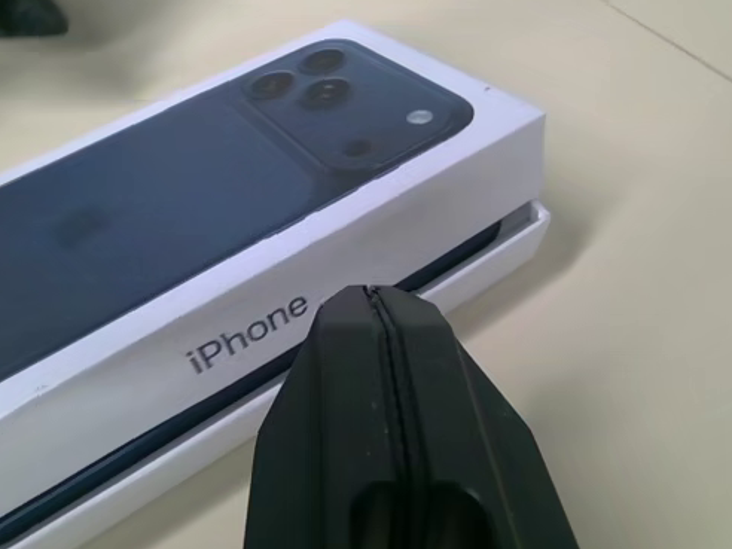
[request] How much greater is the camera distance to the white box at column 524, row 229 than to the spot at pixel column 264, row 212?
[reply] approximately 4.1 centimeters
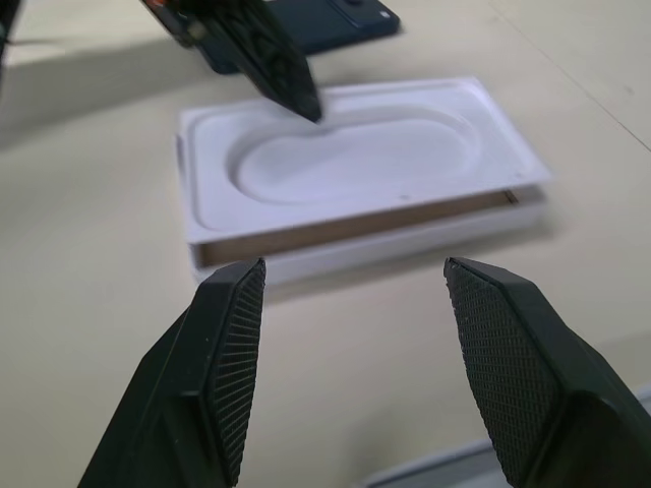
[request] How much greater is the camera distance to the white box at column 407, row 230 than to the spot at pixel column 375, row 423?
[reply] approximately 4.8 centimeters
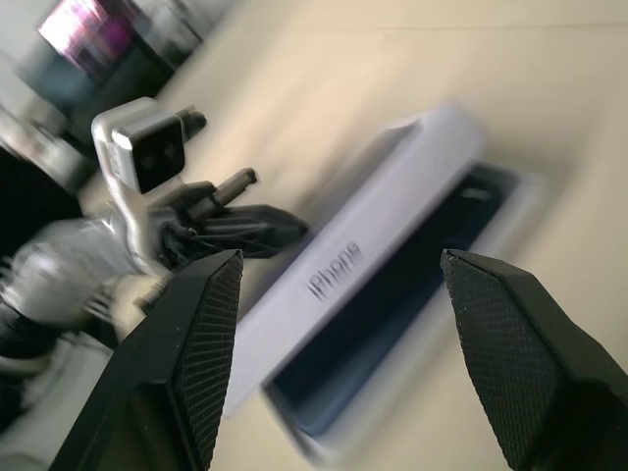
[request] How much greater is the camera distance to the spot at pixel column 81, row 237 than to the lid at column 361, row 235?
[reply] approximately 11.5 centimeters
